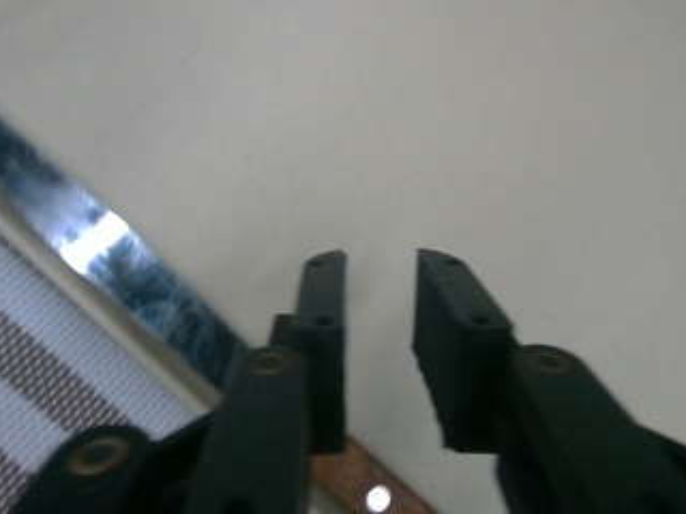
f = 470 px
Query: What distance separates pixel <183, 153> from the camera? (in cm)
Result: 15cm.
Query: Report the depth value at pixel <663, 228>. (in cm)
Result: 19cm.
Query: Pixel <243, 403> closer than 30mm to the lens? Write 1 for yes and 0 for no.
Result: 0
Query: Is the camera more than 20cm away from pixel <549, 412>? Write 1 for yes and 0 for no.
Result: 0
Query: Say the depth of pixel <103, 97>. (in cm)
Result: 14cm.
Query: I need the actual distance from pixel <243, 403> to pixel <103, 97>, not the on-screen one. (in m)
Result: 0.12m.
